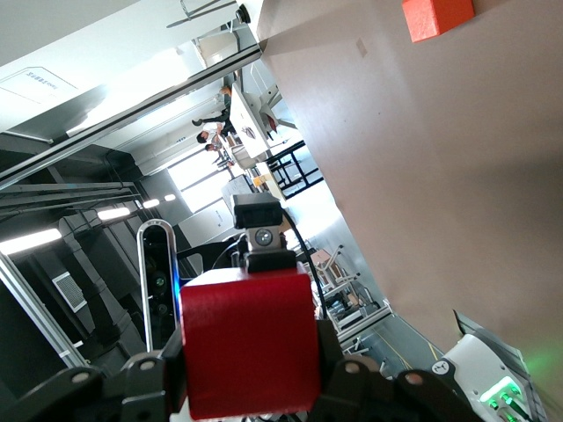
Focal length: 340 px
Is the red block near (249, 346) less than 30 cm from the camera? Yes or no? yes
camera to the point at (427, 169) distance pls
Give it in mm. Close to 620 mm.
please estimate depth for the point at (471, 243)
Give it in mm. The camera is 610 mm from the point at (471, 243).
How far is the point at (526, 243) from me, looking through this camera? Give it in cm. The camera is 48.2 cm from the point at (526, 243).
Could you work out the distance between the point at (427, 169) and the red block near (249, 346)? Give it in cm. Best guess: 57.9 cm.
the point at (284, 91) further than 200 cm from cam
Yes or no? no
